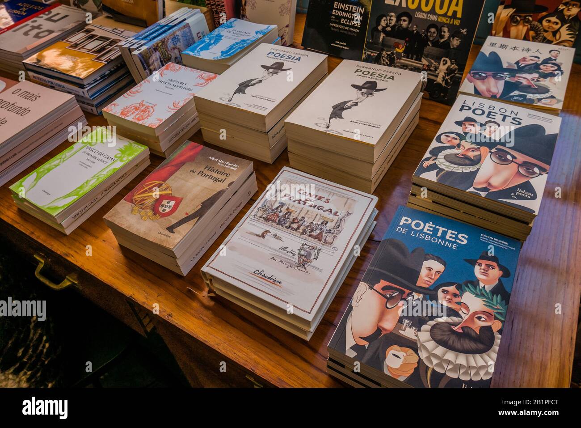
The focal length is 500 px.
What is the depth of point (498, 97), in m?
0.639
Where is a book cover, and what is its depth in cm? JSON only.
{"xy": [431, 304], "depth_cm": 49.3}
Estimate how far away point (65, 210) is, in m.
0.630
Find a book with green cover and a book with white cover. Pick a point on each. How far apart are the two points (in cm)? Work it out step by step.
Book with green cover: pixel (77, 171), depth ≈ 67.3 cm
Book with white cover: pixel (292, 243), depth ≈ 55.7 cm
Difference across the image ≈ 30.5 cm
Depth difference = 67.3 - 55.7 = 11.6 cm
Straight-line distance = sqrt(difference across the image^2 + depth difference^2) = sqrt(30.5^2 + 11.6^2) = 32.6 cm
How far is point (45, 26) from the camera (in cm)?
93.6
